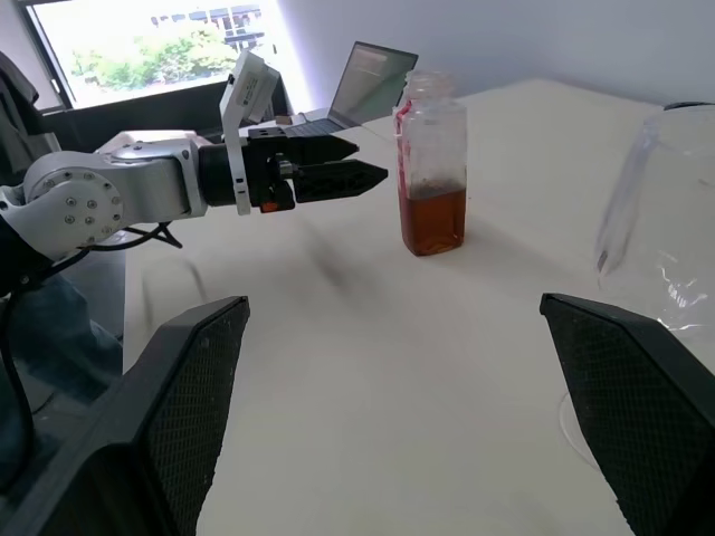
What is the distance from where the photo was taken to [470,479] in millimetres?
237

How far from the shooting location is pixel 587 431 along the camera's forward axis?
0.08 m

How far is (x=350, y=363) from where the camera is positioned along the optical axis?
315 mm

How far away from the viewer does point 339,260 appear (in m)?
0.42

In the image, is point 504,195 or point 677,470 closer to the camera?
point 677,470

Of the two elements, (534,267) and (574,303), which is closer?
(574,303)

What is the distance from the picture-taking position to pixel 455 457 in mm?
248

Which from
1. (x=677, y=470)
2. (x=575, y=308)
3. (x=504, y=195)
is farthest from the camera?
(x=504, y=195)

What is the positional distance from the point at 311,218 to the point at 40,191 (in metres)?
0.26

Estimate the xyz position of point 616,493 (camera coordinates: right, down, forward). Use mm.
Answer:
(46, 39, 75)

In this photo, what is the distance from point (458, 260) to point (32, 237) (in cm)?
33.4

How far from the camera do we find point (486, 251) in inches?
15.92

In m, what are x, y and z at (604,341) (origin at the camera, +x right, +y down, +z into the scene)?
(0.045, 0.013, 0.078)

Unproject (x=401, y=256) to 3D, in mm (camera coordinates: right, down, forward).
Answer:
(47, -11, 414)

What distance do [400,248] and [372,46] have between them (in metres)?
0.68

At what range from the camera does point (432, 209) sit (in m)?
0.38

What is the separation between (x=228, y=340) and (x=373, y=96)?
0.87m

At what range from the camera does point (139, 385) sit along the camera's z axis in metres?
0.06

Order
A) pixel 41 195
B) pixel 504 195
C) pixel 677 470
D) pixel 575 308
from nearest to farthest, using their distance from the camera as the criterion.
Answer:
1. pixel 677 470
2. pixel 575 308
3. pixel 41 195
4. pixel 504 195

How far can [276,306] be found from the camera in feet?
1.23

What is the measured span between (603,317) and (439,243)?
32.6cm

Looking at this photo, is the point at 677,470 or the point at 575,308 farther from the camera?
the point at 575,308

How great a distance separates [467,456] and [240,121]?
28.0 cm
